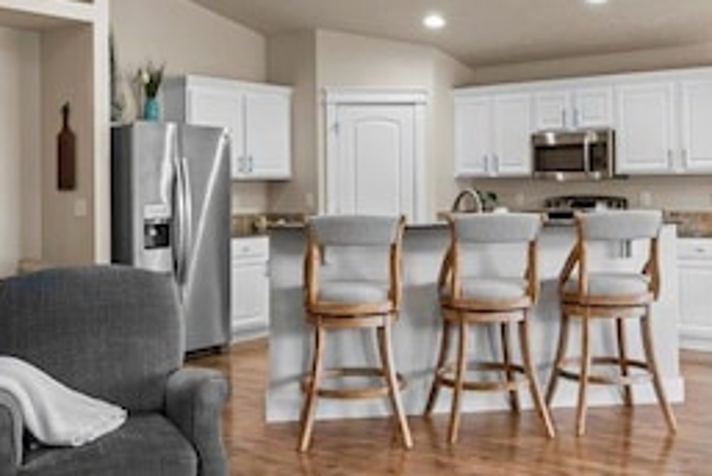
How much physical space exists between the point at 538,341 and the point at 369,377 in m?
0.95

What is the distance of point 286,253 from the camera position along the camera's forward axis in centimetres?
472

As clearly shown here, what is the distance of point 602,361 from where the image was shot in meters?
4.73

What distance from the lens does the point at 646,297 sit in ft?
14.8

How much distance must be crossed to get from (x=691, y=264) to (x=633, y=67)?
1818 mm

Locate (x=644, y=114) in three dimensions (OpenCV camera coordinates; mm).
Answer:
(2308, -991, 7098)

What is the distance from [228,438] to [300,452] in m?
0.46

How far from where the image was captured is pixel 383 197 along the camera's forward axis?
7.88 metres

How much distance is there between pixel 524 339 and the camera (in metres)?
4.50

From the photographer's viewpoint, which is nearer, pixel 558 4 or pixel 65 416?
pixel 65 416

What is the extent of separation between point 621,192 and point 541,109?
0.98 meters

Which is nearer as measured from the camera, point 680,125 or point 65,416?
point 65,416

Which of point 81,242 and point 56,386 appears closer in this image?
point 56,386

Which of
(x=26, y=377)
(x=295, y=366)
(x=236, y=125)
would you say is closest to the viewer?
(x=26, y=377)

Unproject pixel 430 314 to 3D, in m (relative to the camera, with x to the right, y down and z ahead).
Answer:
(0.41, 0.40, 4.89)

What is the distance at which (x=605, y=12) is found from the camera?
6638 millimetres

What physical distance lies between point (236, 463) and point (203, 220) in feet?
9.14

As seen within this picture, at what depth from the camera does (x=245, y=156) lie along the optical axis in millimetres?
7491

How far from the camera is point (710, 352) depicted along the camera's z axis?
257 inches

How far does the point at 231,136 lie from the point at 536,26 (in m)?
2.61

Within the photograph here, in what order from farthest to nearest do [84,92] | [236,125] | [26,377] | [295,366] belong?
[236,125] > [84,92] > [295,366] > [26,377]

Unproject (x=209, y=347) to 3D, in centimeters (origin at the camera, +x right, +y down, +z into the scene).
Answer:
(-106, 79, 670)

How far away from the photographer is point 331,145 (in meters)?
7.78
